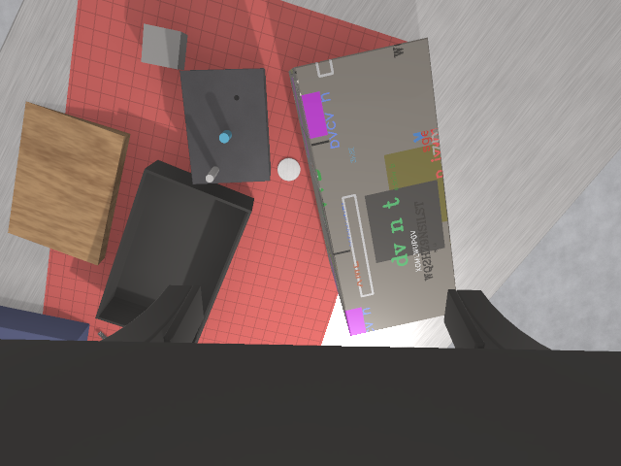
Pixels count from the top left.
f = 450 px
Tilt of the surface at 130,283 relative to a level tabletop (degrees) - 0°
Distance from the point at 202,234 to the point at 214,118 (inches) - 5.2 in
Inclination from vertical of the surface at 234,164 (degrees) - 90°
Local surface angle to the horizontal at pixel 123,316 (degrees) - 90°
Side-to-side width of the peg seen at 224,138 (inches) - 0.3 in
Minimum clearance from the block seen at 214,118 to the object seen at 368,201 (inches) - 0.8 in
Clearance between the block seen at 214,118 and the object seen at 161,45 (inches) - 0.3 in
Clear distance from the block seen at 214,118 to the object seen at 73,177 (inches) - 2.5 in
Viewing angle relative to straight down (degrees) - 19°
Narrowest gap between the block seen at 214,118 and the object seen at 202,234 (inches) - 0.2 in
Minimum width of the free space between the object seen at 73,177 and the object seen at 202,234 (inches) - 0.7 in
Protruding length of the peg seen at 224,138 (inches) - 0.9 in
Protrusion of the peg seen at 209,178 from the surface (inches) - 1.4 in
